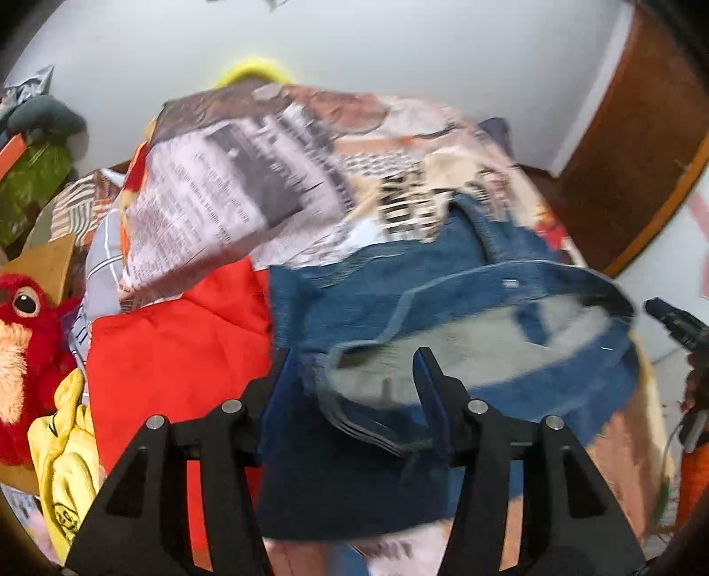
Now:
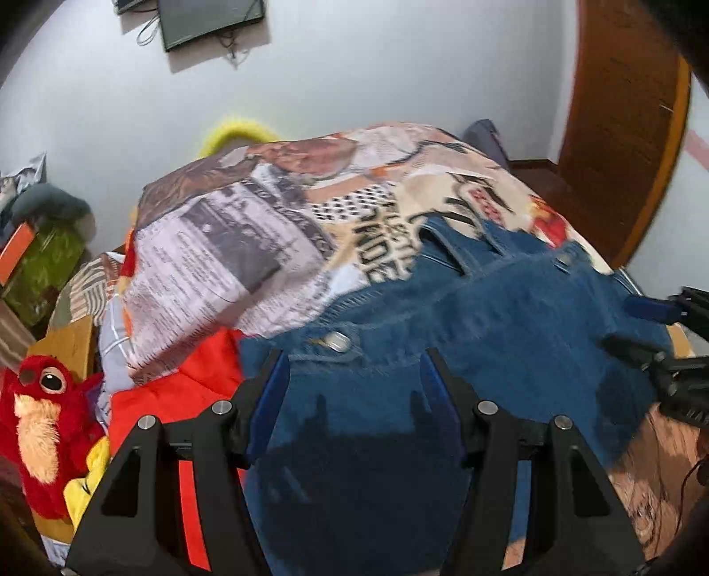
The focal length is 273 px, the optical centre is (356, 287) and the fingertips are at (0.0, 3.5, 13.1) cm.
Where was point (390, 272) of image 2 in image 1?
[410, 234]
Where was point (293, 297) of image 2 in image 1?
[309, 241]
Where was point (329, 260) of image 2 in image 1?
[351, 211]
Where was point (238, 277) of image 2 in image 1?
[259, 209]
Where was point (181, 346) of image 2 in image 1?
[185, 272]
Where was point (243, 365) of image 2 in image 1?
[270, 298]
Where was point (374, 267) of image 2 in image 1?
[395, 227]
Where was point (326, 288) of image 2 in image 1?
[344, 237]
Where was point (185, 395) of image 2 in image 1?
[190, 324]
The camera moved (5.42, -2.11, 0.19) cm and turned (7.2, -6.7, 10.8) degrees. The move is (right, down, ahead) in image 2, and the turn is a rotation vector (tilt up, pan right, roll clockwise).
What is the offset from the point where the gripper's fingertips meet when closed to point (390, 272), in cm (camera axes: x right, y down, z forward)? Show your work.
Same point in image 1: (410, 234)
Lens distortion: small
Without the rotation = (410, 234) rotated by (-7.2, 6.7, -10.8) degrees = (435, 256)
Parallax in x = 435 − 390 = 45 px
Pixels from centre = 435 − 356 = 79 px
Depth = (focal length × move right − pixels from centre × move ahead) ÷ parallax = (273 × 5.42 − 79 × 0.19) ÷ 45 = (1479.66 − 15.01) ÷ 45 = 1464.65 ÷ 45 = 32.5 cm
Right of the camera = (x − centre x) × depth ÷ focal length = (390 − 356) × 32.5 ÷ 273 = 4.0 cm
Down from the camera = (y − centre y) × depth ÷ focal length = (272 − 287) × 32.5 ÷ 273 = -1.8 cm
Offset = (right, down, depth) − fingertips = (4.0, -1.8, 32.5) − (0.0, 3.5, 13.1) = (4.0, -5.3, 19.4) cm
Would the fingertips close on that exact spot? no
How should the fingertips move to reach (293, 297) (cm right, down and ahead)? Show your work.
Same point in image 1: (309, 241)
Lens distortion: small
Without the rotation = (309, 241) rotated by (-7.2, 6.7, -10.8) degrees = (337, 282)
Parallax in x = 337 − 293 = 44 px
Pixels from centre = 337 − 356 = -19 px
Depth = (focal length × move right − pixels from centre × move ahead) ÷ parallax = (273 × 5.42 − (-19) × 0.19) ÷ 44 = (1479.66 − (-3.61)) ÷ 44 = 1483.27 ÷ 44 = 33.7 cm
Right of the camera ≈ -7.9 cm
Down from the camera ≈ 1.3 cm
Offset = (right, down, depth) − fingertips = (-7.9, 1.3, 33.7) − (0.0, 3.5, 13.1) = (-7.9, -2.2, 20.6) cm
Would the fingertips close on that exact spot? no
